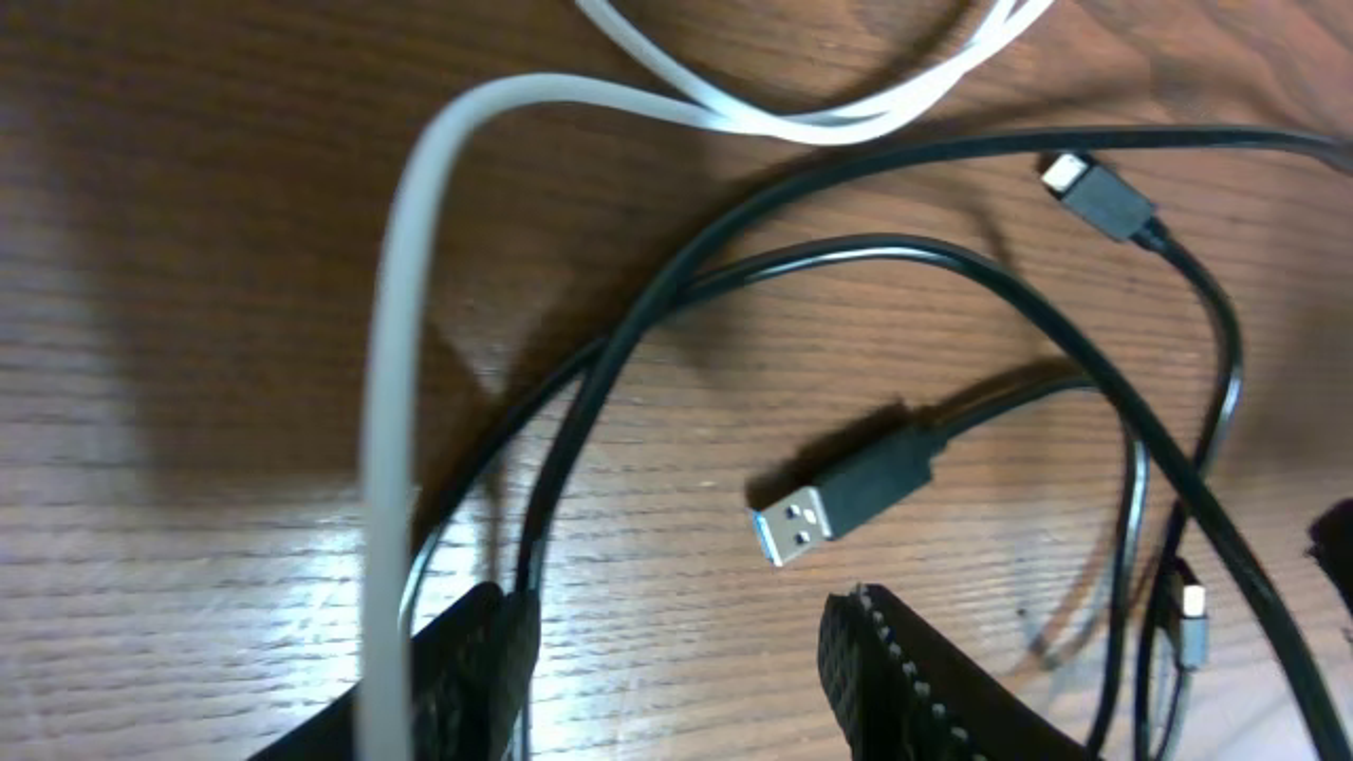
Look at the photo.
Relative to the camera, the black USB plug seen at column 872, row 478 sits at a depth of 13.5 cm.
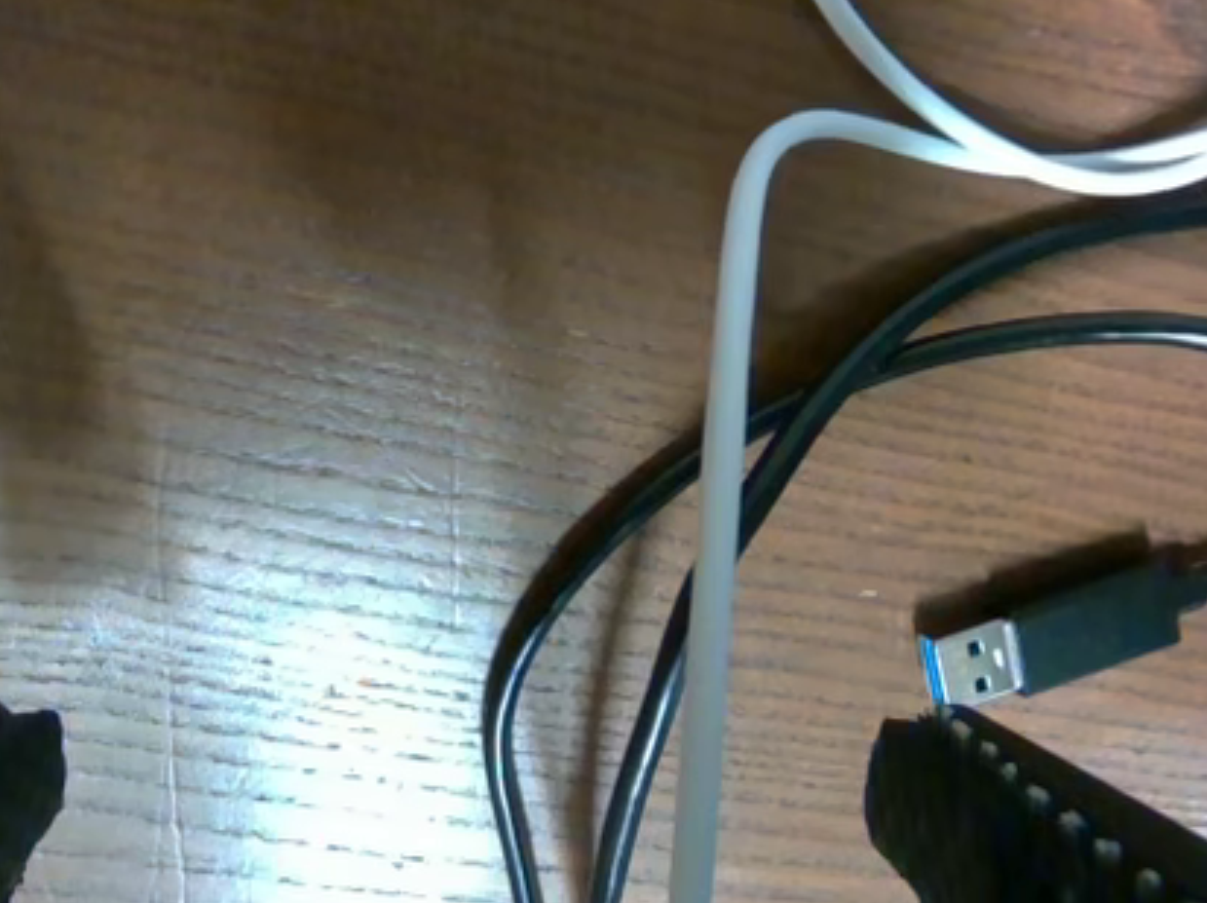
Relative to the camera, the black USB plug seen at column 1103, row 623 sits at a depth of 14.2 cm.
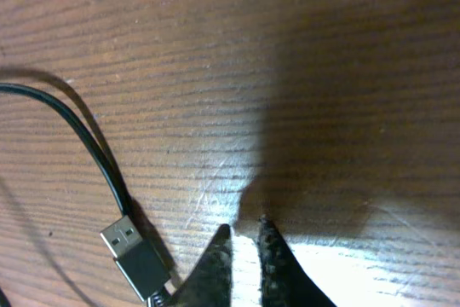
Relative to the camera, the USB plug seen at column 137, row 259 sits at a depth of 11.3 cm.
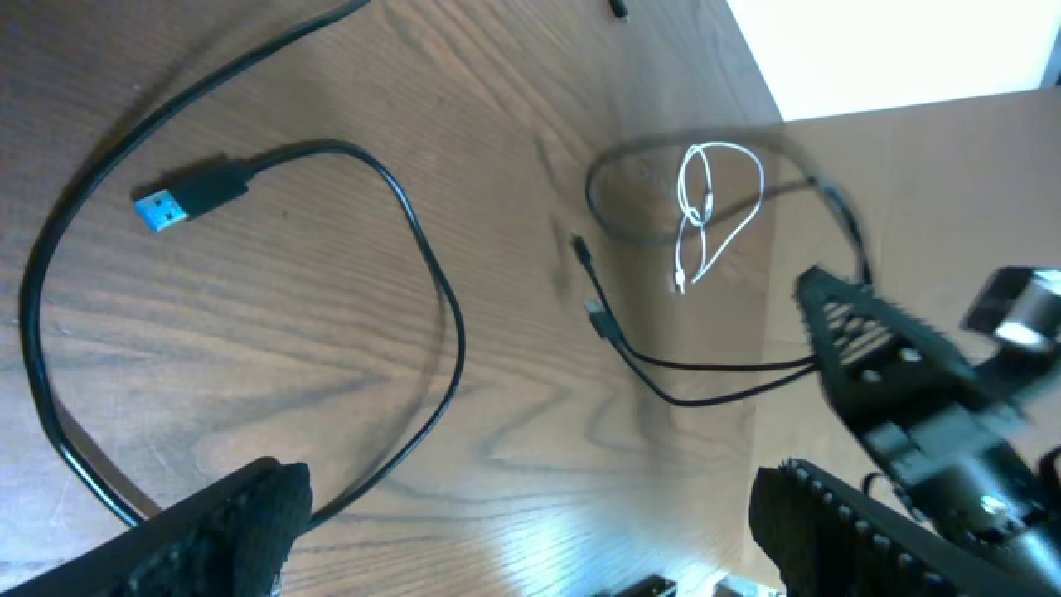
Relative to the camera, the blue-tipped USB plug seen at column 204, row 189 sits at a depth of 21.2 cm.
